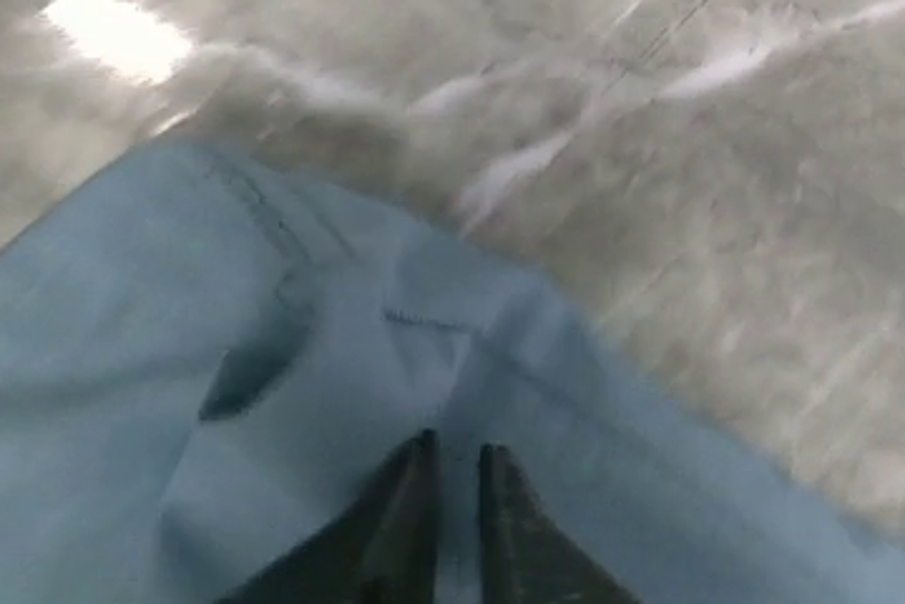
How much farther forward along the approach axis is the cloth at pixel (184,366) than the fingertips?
Around 1.1 cm to go.
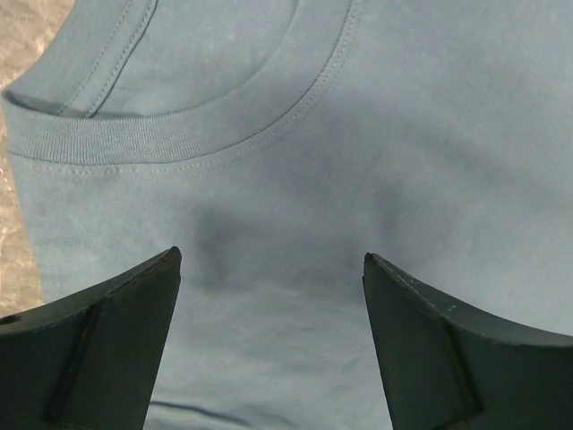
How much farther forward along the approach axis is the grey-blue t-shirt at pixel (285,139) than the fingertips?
Around 5.1 cm to go.
